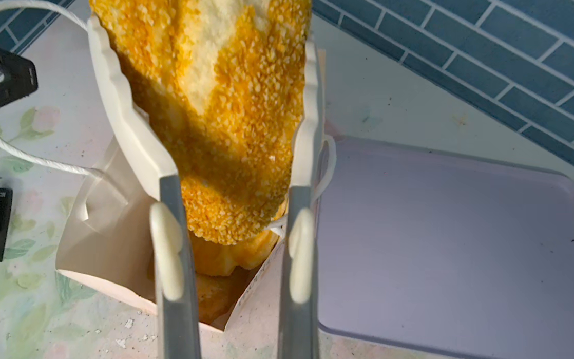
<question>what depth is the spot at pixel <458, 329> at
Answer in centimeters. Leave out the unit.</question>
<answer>48.0</answer>
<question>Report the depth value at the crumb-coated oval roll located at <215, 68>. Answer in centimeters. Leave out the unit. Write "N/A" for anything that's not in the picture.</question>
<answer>13.1</answer>
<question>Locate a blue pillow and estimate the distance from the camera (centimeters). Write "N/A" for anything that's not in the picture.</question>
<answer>N/A</answer>
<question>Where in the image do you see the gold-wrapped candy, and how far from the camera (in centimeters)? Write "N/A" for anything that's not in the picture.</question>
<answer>N/A</answer>
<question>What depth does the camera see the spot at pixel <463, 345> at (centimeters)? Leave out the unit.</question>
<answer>47.4</answer>
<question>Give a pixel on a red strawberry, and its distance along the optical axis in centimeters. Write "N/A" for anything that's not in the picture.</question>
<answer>N/A</answer>
